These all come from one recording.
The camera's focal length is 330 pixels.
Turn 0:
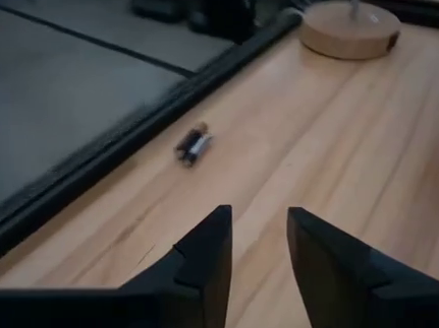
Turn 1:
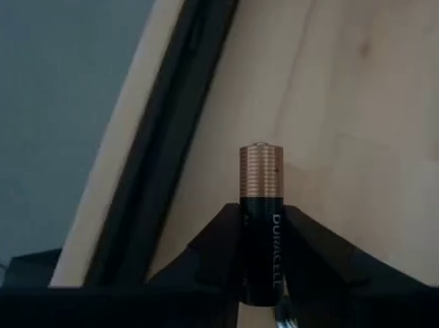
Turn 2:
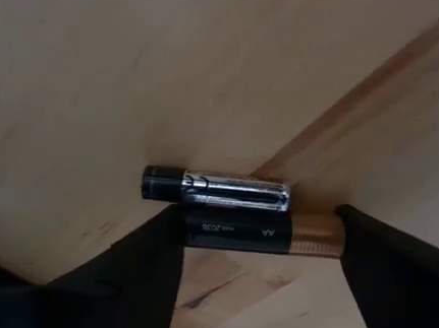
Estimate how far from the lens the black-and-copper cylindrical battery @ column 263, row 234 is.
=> 3.8 in
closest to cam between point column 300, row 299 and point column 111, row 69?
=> point column 111, row 69
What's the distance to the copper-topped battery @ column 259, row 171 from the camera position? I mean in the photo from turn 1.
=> 3.9 in
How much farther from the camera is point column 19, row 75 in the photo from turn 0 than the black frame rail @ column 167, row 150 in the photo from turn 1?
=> 78.9 in
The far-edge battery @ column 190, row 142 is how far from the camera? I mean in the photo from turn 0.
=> 13.1 in
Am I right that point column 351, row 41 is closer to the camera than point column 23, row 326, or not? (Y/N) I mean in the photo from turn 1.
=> N
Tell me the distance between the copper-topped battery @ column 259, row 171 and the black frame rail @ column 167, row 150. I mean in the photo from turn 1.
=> 2.0 in
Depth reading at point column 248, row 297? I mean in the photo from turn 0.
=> 9.0 in
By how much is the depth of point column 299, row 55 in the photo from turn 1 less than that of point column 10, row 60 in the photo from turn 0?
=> 84.7 in
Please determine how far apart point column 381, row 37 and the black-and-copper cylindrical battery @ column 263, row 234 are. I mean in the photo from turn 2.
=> 2.4 in
